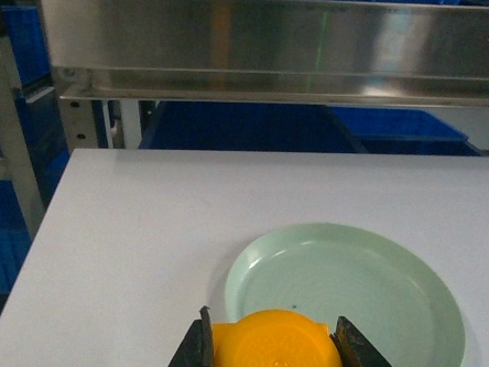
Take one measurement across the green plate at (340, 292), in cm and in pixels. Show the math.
Physical size ~ 19.1 cm
Opposite edges: (241, 253), (464, 341)
Apparent size = sqrt((464 - 241)**2 + (341 - 253)**2) = 240 px
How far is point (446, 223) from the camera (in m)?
0.47
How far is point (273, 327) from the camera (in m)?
0.09
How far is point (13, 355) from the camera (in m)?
0.33
